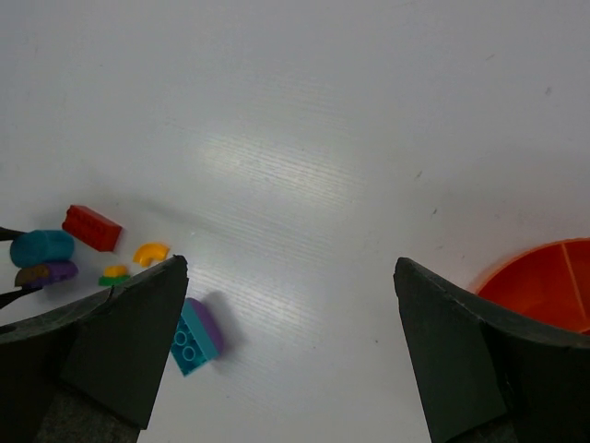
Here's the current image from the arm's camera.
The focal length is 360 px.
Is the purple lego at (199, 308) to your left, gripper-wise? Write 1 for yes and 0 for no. 1
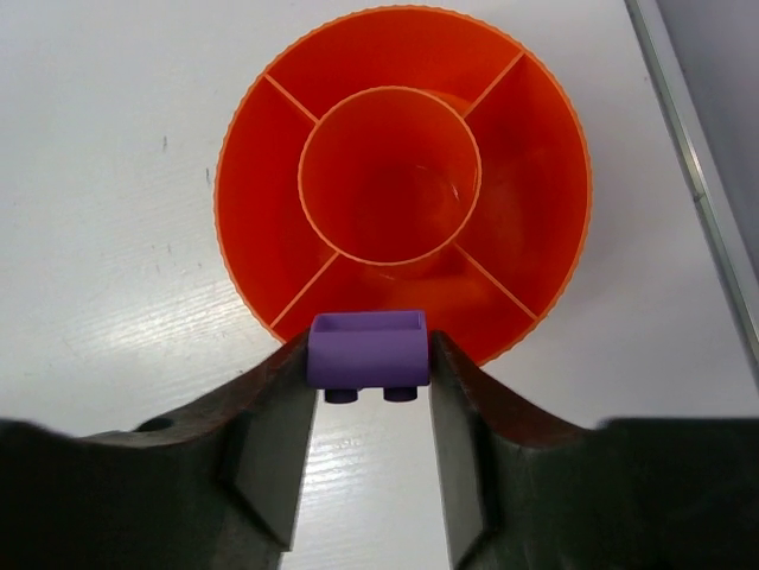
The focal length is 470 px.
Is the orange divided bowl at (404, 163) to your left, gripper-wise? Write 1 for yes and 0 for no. 0
